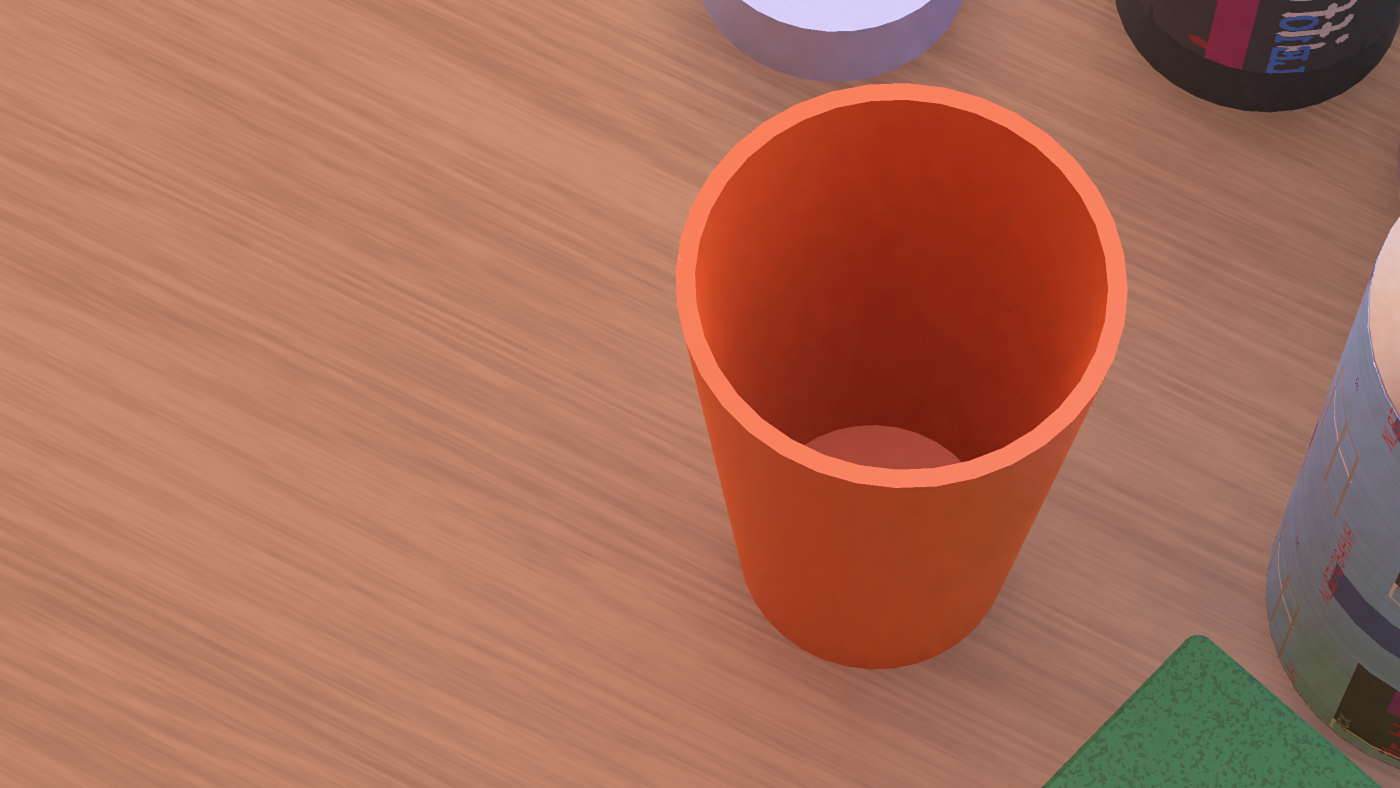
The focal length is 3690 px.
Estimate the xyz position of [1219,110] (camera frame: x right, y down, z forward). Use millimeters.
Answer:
(99, -54, 706)

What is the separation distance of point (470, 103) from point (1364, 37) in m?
0.169

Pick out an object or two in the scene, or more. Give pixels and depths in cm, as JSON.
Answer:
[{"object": "cup", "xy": [896, 353], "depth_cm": 65.2}]

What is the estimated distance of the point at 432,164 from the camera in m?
0.701

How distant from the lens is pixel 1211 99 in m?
0.706

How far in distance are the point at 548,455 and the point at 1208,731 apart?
0.136 m

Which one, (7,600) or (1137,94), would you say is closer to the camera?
(7,600)

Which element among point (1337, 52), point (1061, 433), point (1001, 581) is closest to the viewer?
point (1061, 433)

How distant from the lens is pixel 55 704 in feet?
2.153

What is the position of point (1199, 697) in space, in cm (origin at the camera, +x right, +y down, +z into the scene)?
(8.3, 5.1, 61.6)

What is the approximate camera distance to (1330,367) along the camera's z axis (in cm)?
68.3

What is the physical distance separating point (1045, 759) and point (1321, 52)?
14.4cm

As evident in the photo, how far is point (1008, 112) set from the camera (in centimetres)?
58.4

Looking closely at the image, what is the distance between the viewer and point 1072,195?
0.581 metres

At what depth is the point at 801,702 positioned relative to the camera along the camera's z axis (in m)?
0.656

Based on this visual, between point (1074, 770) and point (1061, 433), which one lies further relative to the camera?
point (1074, 770)

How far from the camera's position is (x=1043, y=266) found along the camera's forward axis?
60.2 centimetres

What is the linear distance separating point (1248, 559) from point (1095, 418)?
1.51 inches
